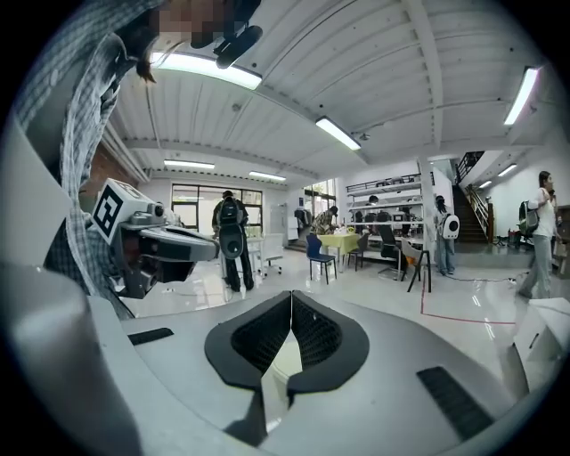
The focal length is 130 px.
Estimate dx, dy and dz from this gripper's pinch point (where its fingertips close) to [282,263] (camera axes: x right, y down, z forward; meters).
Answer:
(-0.190, 0.875, 3.379)

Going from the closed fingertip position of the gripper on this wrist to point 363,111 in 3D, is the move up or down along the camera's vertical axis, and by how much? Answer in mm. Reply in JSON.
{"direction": "up", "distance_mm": 1988}

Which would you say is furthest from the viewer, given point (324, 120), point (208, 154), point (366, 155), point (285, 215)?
point (285, 215)

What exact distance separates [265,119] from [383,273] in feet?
11.710

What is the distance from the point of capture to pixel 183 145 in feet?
7.180

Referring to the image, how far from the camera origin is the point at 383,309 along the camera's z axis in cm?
125.2

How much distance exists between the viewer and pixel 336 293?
1.801m

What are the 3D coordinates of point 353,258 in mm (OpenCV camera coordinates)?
(1693, 828, 3399)

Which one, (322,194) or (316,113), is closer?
(316,113)

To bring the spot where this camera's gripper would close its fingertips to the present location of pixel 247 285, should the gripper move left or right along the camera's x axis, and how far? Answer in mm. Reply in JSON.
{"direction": "left", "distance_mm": 679}

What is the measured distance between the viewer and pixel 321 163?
3741mm

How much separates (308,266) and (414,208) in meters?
3.319

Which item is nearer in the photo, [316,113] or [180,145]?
[316,113]

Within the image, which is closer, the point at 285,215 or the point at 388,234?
the point at 388,234

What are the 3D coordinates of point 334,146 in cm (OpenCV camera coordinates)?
(103.1, -190.8, 279.2)

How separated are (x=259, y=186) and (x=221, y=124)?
131.84 inches

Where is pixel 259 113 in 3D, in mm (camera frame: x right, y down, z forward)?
(-501, -1876, 1788)

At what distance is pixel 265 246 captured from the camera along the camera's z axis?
8.299ft

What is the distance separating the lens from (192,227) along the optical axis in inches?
164.56

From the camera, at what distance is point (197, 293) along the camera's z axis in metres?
1.735

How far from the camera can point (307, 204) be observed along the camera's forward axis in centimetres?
560.9

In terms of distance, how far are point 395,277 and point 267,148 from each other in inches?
149.78

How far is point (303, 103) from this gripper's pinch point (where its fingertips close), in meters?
2.478

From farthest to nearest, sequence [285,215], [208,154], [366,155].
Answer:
[285,215] → [366,155] → [208,154]

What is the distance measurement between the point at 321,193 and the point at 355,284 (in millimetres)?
4372

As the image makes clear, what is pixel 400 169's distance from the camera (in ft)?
16.392

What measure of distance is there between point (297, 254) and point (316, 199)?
8.298ft
